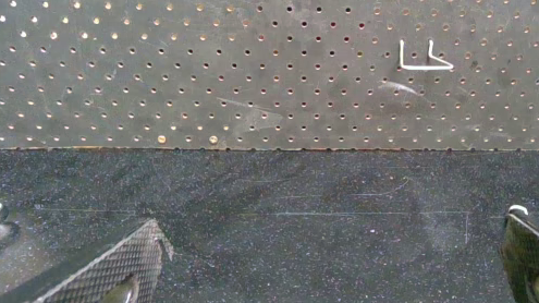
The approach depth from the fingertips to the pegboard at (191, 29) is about 23.1 centimeters.
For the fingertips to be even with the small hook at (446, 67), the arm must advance 24.5 centimeters.
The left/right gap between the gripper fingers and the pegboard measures 13.2 centimeters to the left.
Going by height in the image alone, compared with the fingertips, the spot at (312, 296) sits lower.
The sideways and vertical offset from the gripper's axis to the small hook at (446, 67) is 9.9 centimeters to the right and 3.8 centimeters down.
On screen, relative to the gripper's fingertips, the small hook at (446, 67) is higher.
